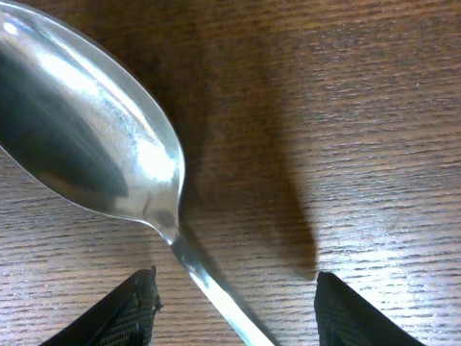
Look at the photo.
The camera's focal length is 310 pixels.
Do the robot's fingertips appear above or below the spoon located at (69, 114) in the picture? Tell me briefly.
In the picture, the robot's fingertips are below the spoon located at (69, 114).

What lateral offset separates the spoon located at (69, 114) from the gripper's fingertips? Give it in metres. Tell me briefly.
From here, 0.041 m to the left.

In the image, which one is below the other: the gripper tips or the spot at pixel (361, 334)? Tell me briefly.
In the image, the spot at pixel (361, 334) is below the gripper tips.

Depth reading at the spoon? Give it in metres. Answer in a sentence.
The depth is 0.077 m.

